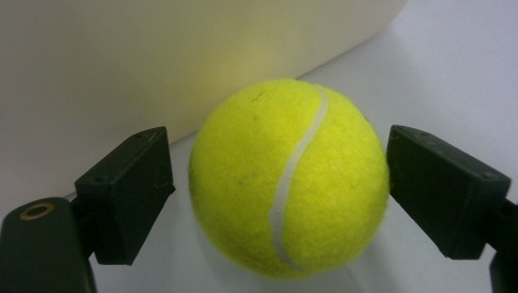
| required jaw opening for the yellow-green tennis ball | 6 centimetres |
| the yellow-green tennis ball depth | 7 centimetres |
